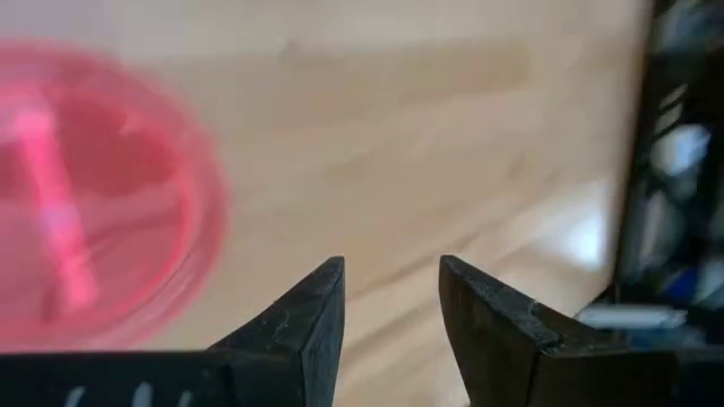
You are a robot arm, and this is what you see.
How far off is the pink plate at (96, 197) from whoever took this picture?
Maybe 18 centimetres.
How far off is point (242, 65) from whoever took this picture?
Maybe 21 centimetres.
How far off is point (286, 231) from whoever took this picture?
Maybe 25 centimetres.
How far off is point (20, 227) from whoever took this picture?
Maybe 17 centimetres.
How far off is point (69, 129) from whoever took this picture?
Maybe 17 centimetres.
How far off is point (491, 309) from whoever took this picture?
Maybe 7 centimetres.
